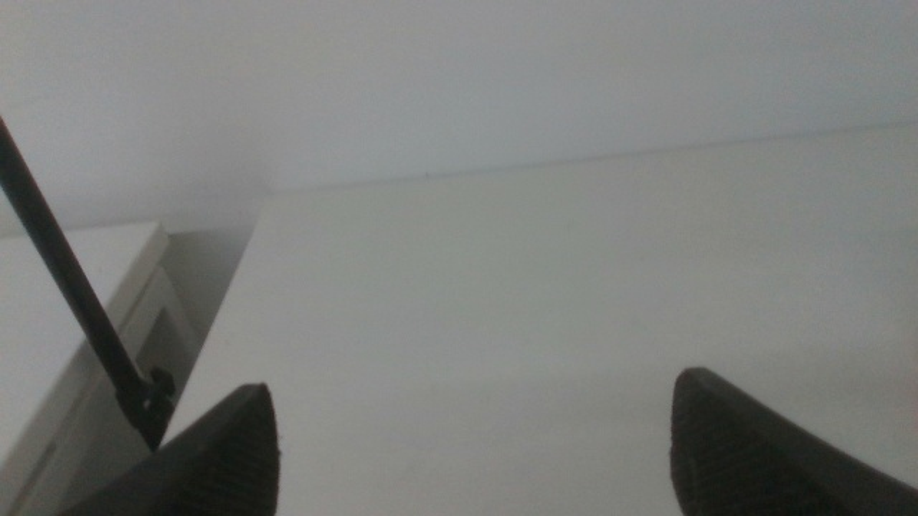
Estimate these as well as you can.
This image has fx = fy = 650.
The lateral correction needed for the thin dark rod @ (72, 287) is to the left.
The forward offset of the thin dark rod @ (72, 287) from the gripper's fingertips along the gripper's pointing direction is 33.0cm.
